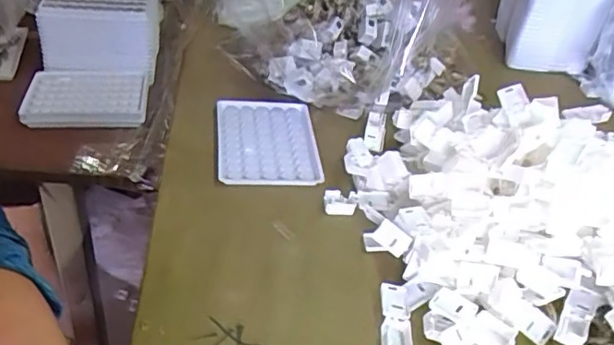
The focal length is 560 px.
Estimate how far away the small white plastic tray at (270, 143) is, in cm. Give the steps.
Endpoints: (216, 142), (316, 143)
Actual size ≈ 9.6 cm
Size in pixels = √((316 - 216)² + (143 - 142)²) = 100 px
Distance from the camera = focal length × actual size / size in pixels = 560 × 9.6 / 100 = 53.8 cm
